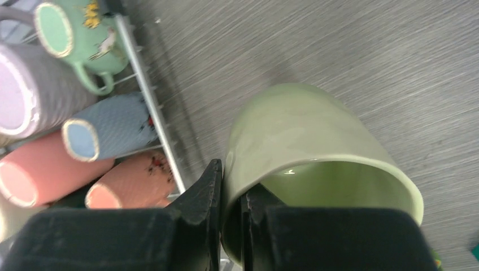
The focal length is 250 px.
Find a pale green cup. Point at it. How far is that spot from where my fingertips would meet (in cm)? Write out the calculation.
Where the fingertips would meet: at (231, 168), depth ≈ 14.9 cm
Pale green cup: at (78, 36), depth ≈ 23.7 cm
Ahead = object depth − fingertip depth = 23.7 − 14.9 = 8.8 cm
Right of the fingertips ≈ -15.2 cm
Down from the fingertips ≈ -11.8 cm
Total distance = √(ahead² + right² + down²) = √(8.8² + (-15.2)² + (-11.8)²) = 21.2 cm
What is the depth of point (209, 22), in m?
0.296
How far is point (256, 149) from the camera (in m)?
0.105
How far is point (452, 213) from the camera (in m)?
0.280
